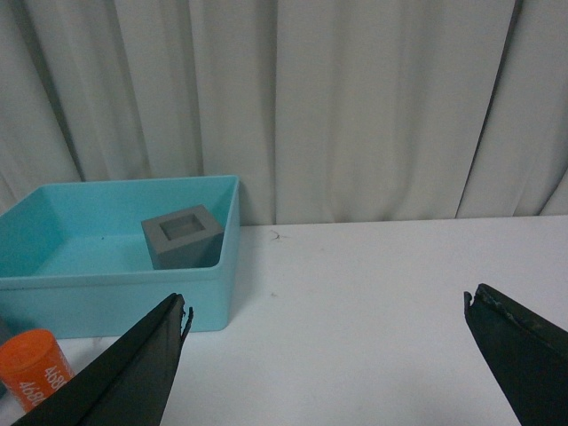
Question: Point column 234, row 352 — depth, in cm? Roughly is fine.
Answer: 40 cm.

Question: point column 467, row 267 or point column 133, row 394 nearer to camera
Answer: Point column 133, row 394.

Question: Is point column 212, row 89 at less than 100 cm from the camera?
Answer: Yes.

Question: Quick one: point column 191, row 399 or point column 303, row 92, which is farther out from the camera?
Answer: Point column 303, row 92.

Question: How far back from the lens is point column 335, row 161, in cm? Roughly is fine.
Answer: 57 cm.

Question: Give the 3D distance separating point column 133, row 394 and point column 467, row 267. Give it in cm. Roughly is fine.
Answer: 54 cm.

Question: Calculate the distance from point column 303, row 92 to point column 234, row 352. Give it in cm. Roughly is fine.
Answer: 35 cm.

